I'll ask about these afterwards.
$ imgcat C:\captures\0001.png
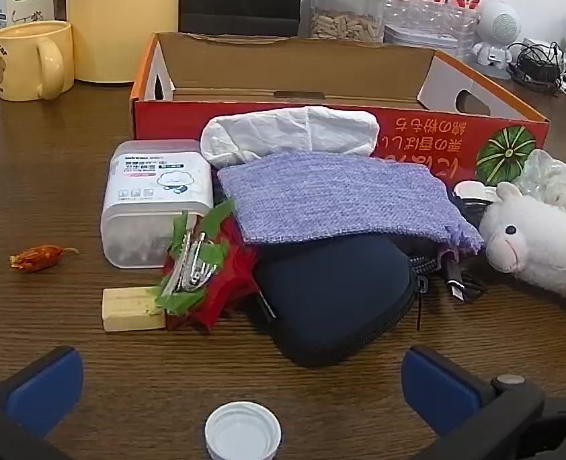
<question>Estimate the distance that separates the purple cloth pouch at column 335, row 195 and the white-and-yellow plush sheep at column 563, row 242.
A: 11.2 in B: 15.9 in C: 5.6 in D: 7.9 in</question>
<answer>C: 5.6 in</answer>
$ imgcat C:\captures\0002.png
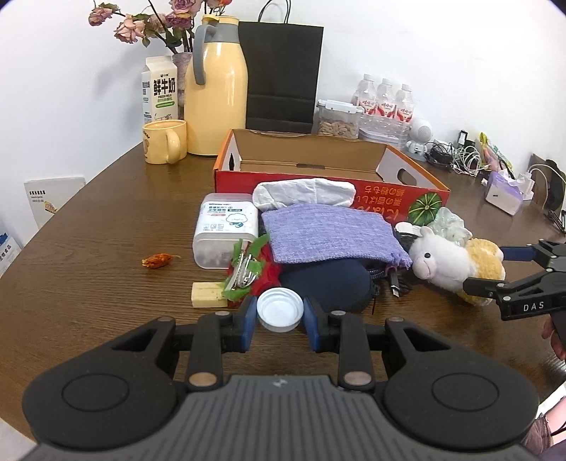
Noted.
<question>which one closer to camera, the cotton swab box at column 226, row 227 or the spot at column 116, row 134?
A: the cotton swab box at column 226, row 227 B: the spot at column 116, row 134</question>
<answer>A: the cotton swab box at column 226, row 227</answer>
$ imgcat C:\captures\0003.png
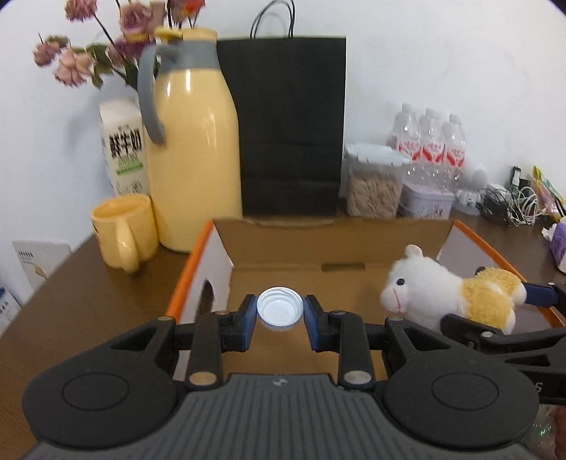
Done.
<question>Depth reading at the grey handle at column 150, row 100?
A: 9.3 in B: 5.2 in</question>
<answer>A: 9.3 in</answer>
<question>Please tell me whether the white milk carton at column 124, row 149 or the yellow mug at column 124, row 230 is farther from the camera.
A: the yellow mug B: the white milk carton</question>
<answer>B: the white milk carton</answer>
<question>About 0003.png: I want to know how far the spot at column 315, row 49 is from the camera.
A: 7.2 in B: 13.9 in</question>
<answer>B: 13.9 in</answer>
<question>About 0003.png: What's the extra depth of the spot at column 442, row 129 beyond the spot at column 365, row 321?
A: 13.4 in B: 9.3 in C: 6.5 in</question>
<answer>B: 9.3 in</answer>
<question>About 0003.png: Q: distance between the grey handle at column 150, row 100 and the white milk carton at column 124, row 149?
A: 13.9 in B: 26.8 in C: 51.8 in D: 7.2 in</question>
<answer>D: 7.2 in</answer>
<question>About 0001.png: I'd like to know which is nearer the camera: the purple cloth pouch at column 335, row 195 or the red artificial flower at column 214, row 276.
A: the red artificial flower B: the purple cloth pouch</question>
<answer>A: the red artificial flower</answer>
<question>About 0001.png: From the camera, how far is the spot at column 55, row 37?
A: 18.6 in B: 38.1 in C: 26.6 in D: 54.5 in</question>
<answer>A: 18.6 in</answer>
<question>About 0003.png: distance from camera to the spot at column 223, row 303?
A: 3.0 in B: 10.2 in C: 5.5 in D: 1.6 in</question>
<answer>B: 10.2 in</answer>
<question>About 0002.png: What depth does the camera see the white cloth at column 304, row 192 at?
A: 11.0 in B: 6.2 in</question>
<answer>A: 11.0 in</answer>
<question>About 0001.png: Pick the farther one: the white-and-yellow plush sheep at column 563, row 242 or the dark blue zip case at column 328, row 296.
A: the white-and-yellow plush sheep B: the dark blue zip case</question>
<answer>A: the white-and-yellow plush sheep</answer>
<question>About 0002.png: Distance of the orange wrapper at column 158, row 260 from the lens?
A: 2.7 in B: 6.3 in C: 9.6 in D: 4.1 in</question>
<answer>C: 9.6 in</answer>
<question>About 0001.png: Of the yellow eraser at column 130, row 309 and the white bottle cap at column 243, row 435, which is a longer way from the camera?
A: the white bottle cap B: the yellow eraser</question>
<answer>B: the yellow eraser</answer>
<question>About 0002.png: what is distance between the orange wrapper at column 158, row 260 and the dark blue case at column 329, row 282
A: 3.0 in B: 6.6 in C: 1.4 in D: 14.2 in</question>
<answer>B: 6.6 in</answer>
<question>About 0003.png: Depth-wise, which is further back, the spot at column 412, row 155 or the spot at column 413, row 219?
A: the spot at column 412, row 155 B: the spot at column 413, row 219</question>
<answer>A: the spot at column 412, row 155</answer>
